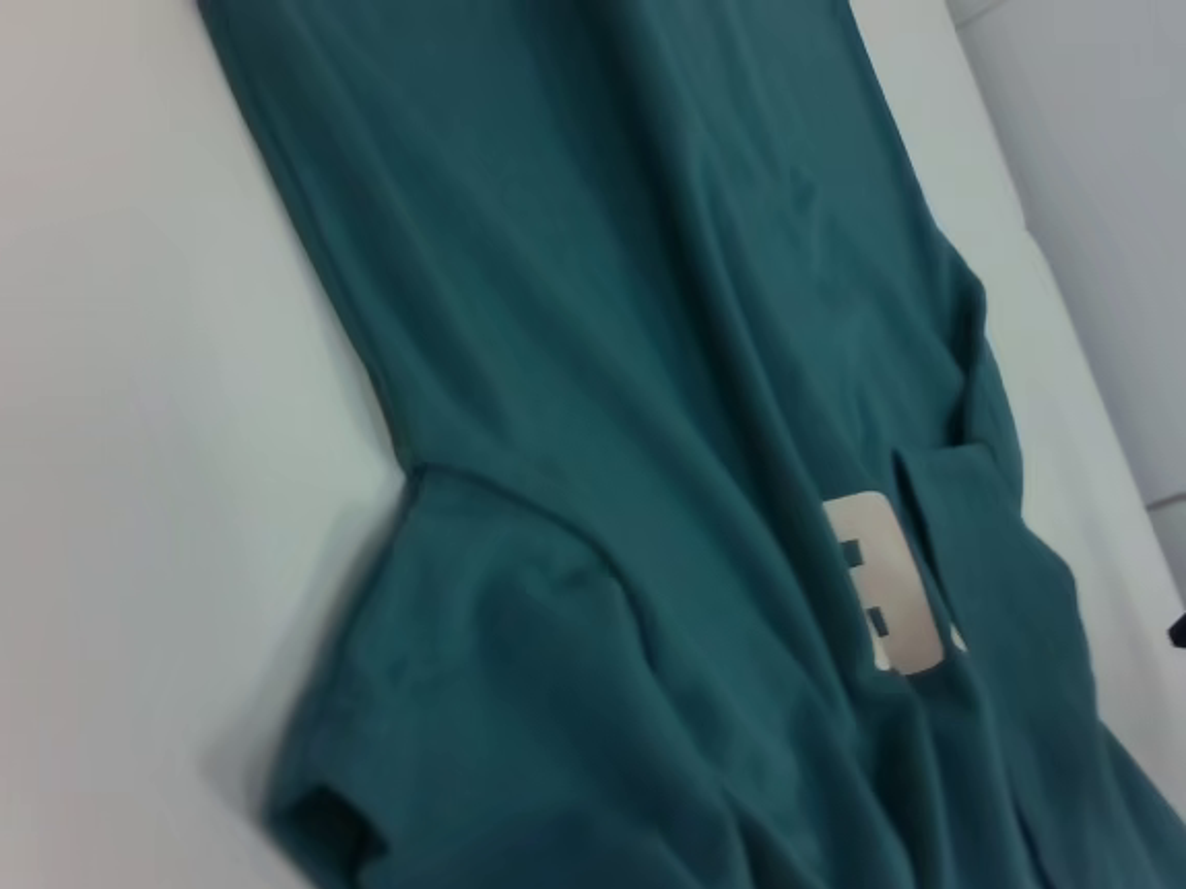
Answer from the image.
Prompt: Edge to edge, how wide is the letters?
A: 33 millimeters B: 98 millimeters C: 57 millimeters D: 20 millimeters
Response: D

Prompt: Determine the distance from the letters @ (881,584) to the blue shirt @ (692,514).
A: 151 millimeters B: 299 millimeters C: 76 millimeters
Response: C

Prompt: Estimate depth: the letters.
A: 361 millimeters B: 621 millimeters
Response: A

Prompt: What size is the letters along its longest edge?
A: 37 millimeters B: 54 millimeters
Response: B

